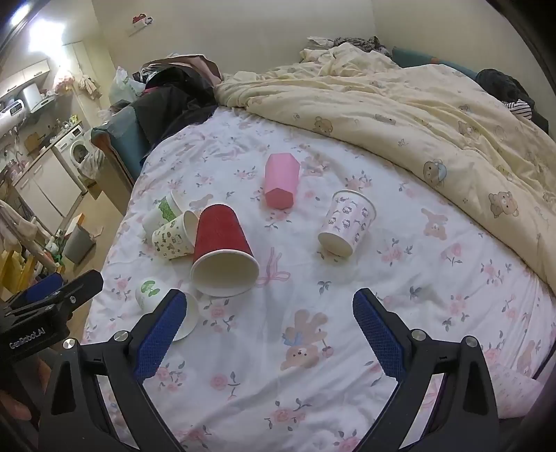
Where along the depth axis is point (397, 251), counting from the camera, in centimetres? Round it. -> about 26 cm
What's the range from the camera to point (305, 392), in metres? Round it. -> about 0.17 m
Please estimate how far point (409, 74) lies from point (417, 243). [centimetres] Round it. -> about 77 cm
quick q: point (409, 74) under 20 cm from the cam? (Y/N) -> N
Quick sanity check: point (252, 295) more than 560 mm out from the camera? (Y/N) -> N
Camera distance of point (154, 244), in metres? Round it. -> about 0.31 m
